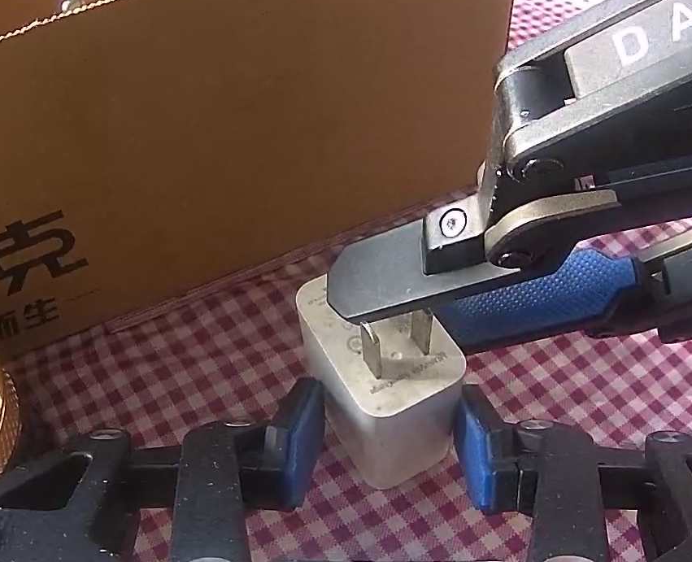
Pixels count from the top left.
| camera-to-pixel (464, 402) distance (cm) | 12.1 |
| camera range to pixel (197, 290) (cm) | 20.3 |
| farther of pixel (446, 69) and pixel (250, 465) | pixel (446, 69) |
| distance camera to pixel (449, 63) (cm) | 18.0 |
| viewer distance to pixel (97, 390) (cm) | 18.1 |
